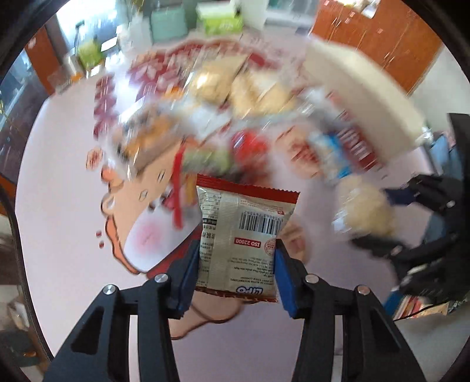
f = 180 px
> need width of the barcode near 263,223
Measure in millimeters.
11 mm
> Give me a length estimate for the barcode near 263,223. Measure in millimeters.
25 mm
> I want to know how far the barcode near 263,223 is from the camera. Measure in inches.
4.1 in
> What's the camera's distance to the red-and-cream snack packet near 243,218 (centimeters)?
10.5 cm
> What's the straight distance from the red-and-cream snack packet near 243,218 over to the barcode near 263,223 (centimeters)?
1.2 cm
